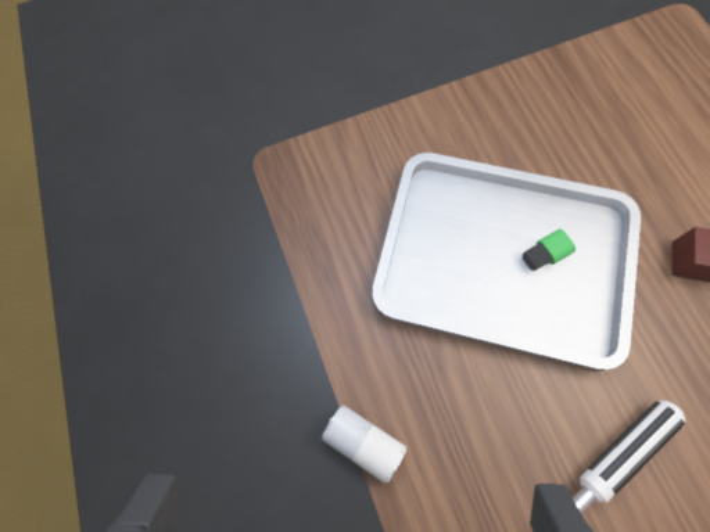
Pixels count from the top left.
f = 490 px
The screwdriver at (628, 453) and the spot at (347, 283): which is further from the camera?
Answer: the spot at (347, 283)
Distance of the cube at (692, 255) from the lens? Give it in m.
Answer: 0.337 metres
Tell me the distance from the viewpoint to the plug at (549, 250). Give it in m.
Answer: 0.351 metres
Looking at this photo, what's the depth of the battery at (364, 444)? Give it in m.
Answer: 0.305 metres
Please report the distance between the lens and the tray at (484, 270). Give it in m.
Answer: 0.362 metres
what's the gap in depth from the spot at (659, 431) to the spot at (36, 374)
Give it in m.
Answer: 0.916 metres
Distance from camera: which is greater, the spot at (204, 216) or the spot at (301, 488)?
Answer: the spot at (204, 216)
